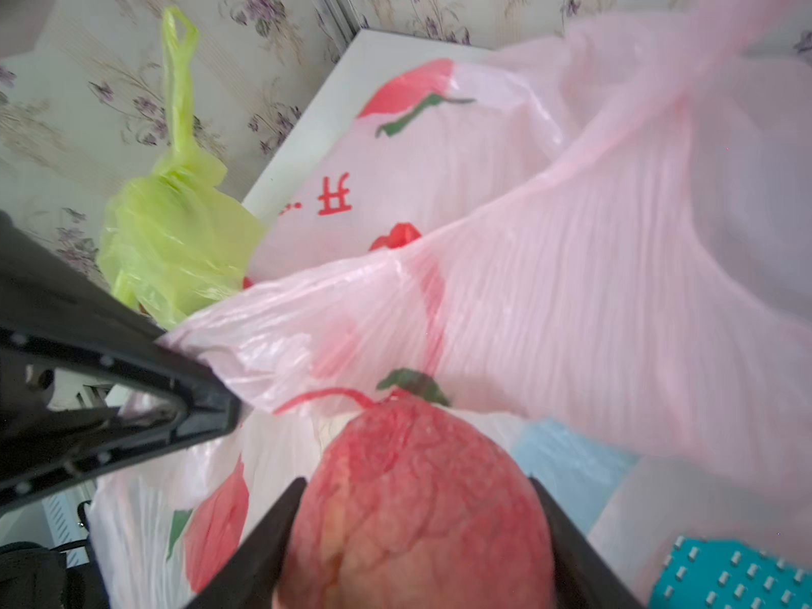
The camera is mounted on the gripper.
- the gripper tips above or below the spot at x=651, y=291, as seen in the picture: below
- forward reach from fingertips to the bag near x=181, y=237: 9.4 inches
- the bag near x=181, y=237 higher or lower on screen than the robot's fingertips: higher
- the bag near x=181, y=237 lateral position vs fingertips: 8.3 inches to the left
